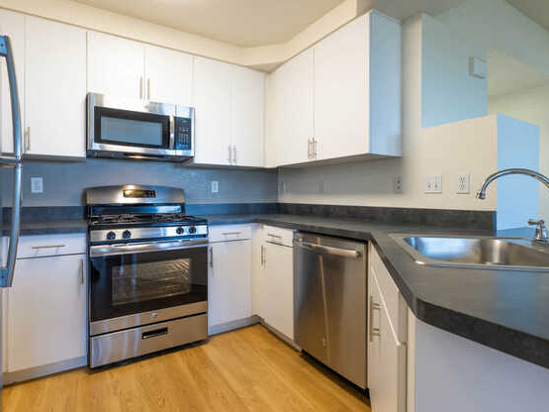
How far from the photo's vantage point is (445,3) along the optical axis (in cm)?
197

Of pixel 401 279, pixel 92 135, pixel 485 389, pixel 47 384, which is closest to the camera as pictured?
pixel 485 389

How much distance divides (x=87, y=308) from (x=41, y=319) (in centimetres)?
24

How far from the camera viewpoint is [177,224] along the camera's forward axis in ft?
7.11

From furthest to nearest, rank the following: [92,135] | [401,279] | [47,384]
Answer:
[92,135] > [47,384] > [401,279]

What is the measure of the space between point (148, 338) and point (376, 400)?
145 cm

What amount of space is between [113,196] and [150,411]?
153 centimetres

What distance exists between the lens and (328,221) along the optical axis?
229 centimetres

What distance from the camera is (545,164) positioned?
3.35m

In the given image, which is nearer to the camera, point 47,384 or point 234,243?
point 47,384

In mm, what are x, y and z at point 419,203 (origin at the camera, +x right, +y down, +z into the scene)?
(950, -17, 2074)

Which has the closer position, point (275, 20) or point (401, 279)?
point (401, 279)

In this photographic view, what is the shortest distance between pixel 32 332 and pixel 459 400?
84.6 inches

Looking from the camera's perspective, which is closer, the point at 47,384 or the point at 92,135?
the point at 47,384

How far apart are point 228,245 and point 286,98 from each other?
4.36 ft

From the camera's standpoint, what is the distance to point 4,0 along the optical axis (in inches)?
72.9

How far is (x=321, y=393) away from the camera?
1750 mm

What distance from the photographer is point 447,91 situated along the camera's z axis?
7.19ft

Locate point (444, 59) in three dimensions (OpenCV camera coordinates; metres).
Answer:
(1.16, -1.00, 2.18)

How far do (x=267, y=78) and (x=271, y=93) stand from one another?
0.55 ft

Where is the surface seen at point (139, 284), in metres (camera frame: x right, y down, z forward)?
(-0.89, 0.52, 2.05)

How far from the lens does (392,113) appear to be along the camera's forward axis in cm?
209

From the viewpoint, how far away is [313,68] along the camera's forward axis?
2.37 meters
